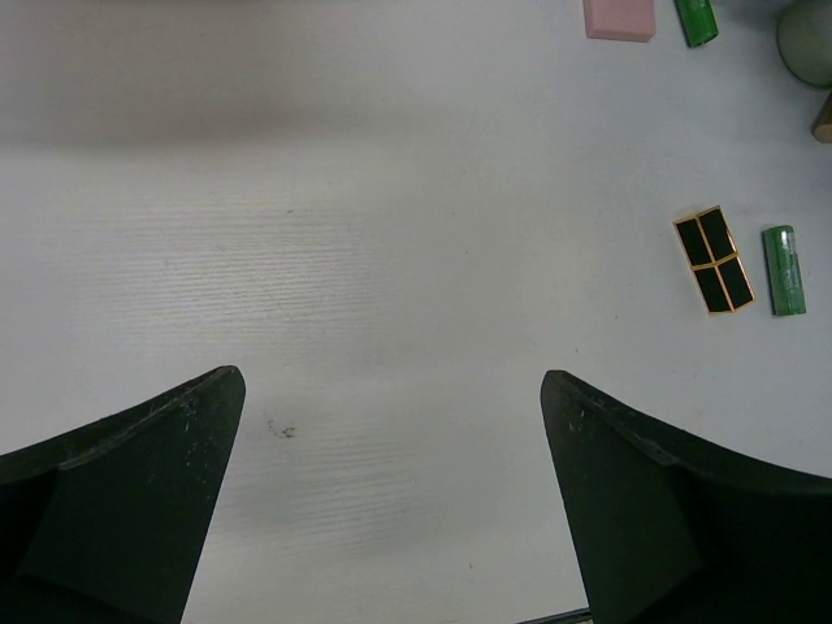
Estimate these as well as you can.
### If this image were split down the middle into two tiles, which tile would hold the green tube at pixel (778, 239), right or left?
Right

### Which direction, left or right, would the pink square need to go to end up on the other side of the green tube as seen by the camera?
Right

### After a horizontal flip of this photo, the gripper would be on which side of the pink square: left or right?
Right

